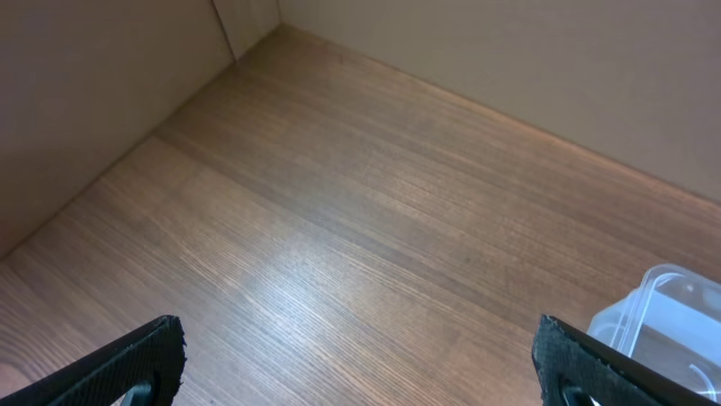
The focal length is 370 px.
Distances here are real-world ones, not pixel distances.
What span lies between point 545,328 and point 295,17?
1.983 feet

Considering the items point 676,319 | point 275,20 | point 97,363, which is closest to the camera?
point 97,363

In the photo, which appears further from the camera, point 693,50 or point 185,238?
point 185,238

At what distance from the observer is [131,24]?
411mm

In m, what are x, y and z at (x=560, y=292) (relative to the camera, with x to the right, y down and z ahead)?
(0.199, 0.088, 0.363)

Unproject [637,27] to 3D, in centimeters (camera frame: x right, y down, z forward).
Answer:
(24.5, -15.7, 32.2)

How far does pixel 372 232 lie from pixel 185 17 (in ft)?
1.185

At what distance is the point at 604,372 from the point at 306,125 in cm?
46.1

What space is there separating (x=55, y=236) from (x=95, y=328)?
0.139 metres

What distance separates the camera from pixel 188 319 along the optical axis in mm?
371

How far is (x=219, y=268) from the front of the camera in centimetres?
39.7

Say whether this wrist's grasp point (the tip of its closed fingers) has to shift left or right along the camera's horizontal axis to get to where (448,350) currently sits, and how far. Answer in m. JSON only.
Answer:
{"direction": "right", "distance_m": 0.083}

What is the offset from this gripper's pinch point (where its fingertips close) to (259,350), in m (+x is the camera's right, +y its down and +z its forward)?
(-0.097, 0.107, 0.257)

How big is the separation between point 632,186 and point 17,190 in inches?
27.11

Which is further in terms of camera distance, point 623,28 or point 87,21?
point 87,21

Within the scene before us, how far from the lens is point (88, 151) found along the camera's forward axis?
17.32 inches

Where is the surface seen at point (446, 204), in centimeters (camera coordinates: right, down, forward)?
(9.8, 0.1, 42.0)

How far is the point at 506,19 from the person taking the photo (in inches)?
15.13

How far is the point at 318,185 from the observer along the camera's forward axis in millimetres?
444

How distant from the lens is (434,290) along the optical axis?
1.219 feet

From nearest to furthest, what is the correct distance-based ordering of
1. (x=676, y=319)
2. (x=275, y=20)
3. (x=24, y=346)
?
(x=676, y=319) < (x=24, y=346) < (x=275, y=20)

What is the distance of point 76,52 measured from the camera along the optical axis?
379 millimetres

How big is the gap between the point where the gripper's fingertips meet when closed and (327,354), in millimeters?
276

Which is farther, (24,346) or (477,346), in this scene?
(24,346)

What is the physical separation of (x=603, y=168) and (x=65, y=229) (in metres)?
0.646

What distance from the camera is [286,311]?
1.211 ft

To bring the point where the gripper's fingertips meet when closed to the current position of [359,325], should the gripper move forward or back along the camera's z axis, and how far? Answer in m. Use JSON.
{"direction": "forward", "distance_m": 0.264}
